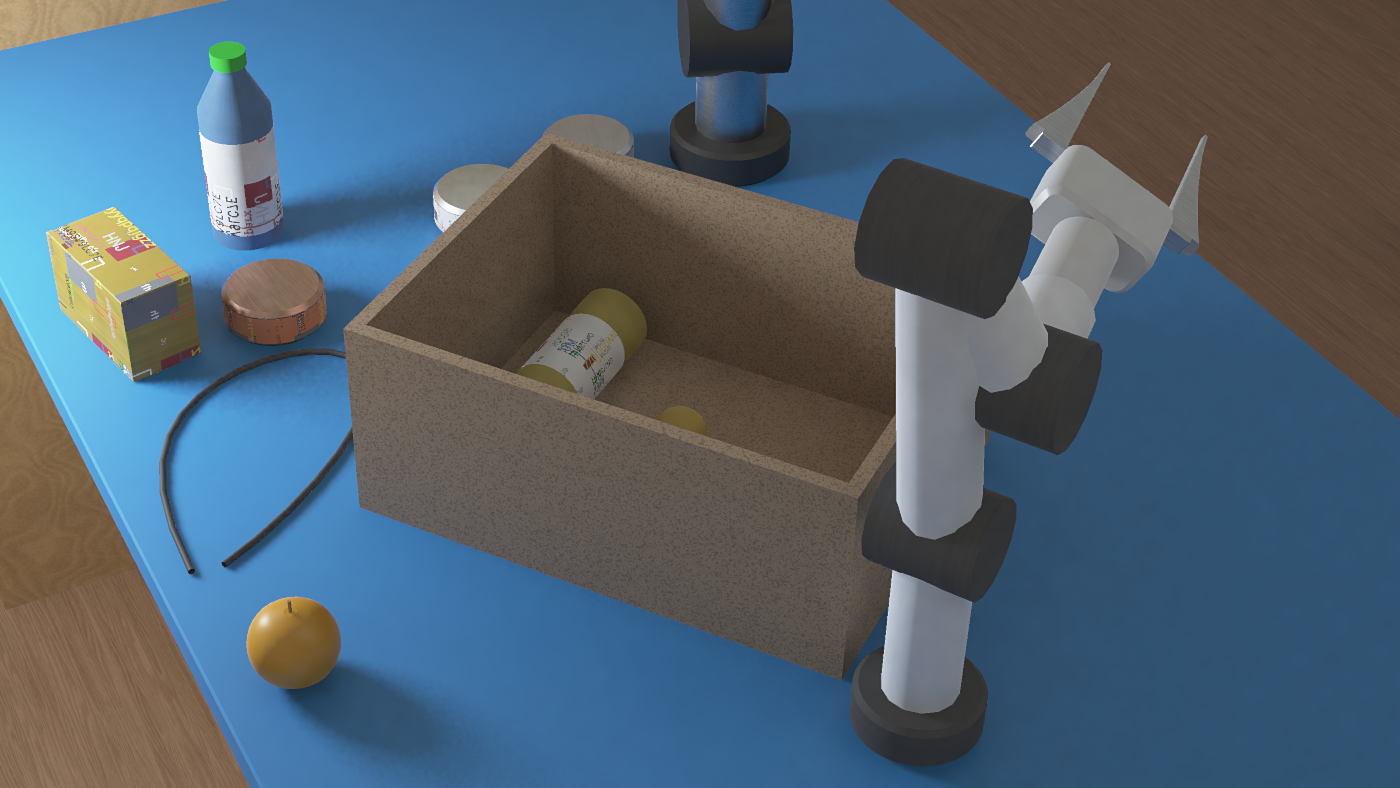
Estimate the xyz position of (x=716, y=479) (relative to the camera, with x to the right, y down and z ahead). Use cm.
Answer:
(1.1, 5.8, 153.8)

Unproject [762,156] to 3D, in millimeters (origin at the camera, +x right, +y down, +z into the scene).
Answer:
(57, -218, 2073)

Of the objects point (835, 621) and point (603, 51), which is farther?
point (603, 51)

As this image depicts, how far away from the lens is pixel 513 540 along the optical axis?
5.472 feet

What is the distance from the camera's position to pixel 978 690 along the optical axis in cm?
154.2

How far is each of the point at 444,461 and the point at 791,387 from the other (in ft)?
1.091

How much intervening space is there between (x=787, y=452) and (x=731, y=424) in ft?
0.181

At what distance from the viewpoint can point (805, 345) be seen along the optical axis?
5.980 feet

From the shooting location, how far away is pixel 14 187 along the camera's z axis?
2.058 meters

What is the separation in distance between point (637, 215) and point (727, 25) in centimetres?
26.3

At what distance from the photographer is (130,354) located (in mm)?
1821

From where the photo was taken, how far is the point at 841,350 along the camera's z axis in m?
1.809

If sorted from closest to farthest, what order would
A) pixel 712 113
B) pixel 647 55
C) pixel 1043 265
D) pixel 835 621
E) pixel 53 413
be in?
pixel 1043 265, pixel 835 621, pixel 712 113, pixel 647 55, pixel 53 413

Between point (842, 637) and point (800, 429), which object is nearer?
point (842, 637)

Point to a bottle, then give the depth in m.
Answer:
[239, 154], 1.928 m

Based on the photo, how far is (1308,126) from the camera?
3575 mm

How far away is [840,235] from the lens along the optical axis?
1.744 metres

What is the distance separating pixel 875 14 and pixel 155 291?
881mm
